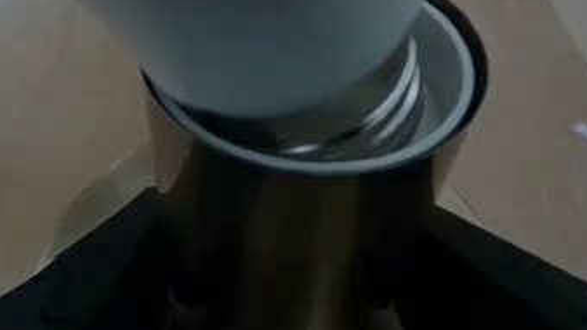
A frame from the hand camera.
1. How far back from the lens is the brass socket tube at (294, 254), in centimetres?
I'd estimate 7.3 centimetres.
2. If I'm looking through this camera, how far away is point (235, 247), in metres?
Depth: 0.075 metres.
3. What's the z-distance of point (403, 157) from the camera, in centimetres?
Roughly 6.4 centimetres from the viewpoint.
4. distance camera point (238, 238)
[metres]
Roughly 0.073 metres from the viewpoint.
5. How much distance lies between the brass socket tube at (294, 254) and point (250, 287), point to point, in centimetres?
Close to 1.1 centimetres.
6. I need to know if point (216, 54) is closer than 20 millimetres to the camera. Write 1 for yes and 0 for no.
0
